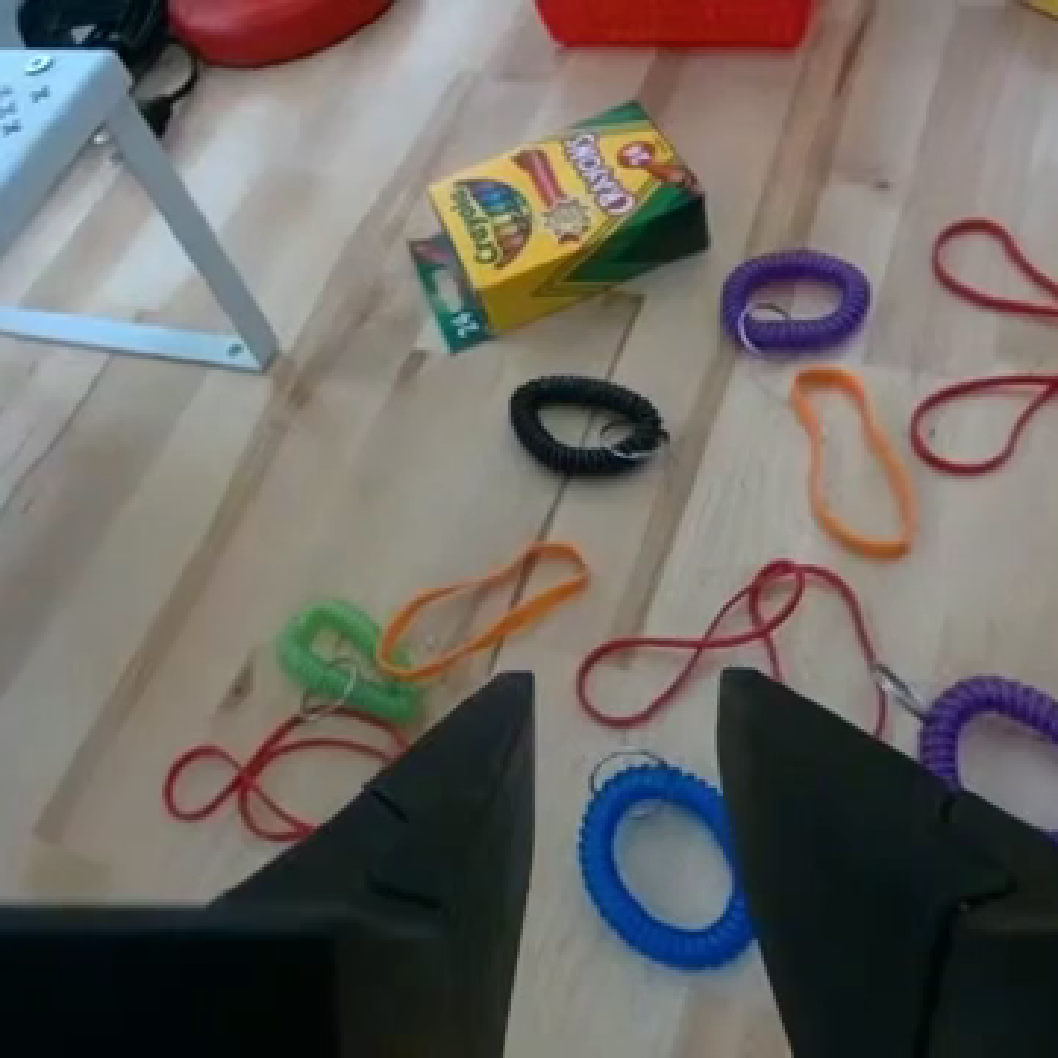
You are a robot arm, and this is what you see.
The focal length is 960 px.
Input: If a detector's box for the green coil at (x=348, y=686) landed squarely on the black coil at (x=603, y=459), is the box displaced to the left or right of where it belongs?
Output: right
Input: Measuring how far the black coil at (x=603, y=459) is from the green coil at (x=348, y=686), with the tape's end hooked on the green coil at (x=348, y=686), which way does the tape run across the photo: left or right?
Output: right
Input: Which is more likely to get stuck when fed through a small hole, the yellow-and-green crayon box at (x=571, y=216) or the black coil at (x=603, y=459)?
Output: the yellow-and-green crayon box
